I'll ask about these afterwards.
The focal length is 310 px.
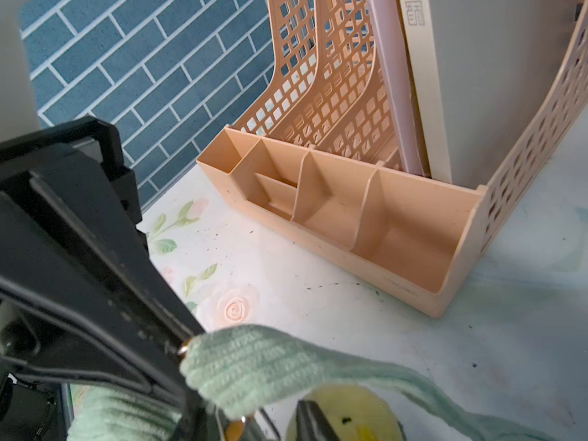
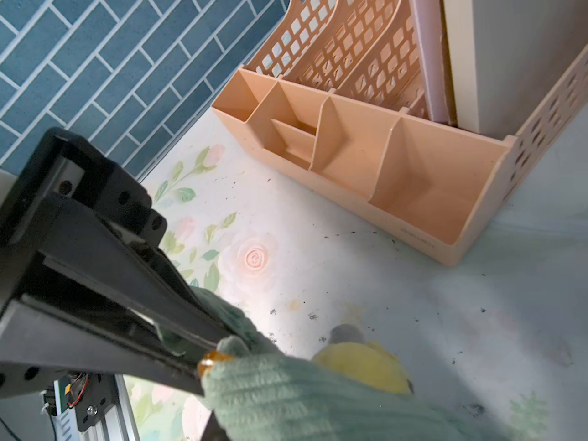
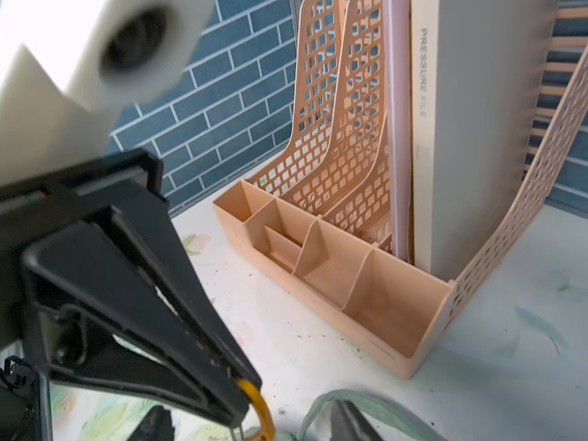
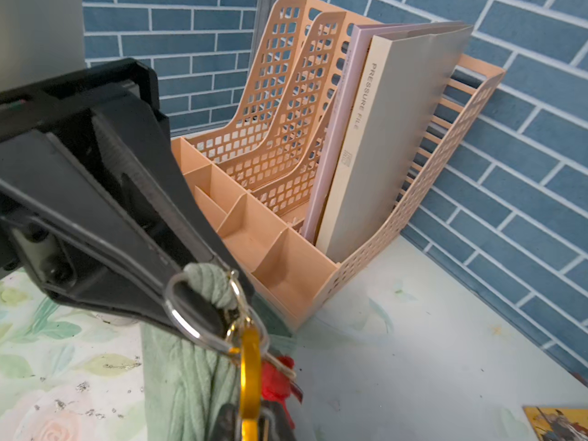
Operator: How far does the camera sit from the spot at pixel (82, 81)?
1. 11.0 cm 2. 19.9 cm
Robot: 1. 11.0 cm
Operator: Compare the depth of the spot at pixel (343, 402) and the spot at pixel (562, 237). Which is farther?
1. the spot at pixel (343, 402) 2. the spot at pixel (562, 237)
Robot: 2. the spot at pixel (562, 237)
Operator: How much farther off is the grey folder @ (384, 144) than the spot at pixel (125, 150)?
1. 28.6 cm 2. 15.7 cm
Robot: 1. 28.6 cm
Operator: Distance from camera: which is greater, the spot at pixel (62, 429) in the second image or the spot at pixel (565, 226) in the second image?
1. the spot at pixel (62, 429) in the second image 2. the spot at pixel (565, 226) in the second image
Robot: 1. the spot at pixel (62, 429) in the second image
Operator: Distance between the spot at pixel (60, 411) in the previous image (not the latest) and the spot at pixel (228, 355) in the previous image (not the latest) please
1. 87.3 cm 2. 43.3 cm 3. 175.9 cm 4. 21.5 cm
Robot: 2. 43.3 cm
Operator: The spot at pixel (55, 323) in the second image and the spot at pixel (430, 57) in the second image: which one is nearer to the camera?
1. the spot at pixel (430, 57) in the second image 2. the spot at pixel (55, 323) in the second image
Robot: 2. the spot at pixel (55, 323) in the second image
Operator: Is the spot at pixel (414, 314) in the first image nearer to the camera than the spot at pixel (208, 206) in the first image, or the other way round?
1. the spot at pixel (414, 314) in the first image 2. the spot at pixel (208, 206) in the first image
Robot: 1. the spot at pixel (414, 314) in the first image
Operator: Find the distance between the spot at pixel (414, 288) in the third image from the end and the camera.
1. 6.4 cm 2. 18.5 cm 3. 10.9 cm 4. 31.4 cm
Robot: 4. 31.4 cm
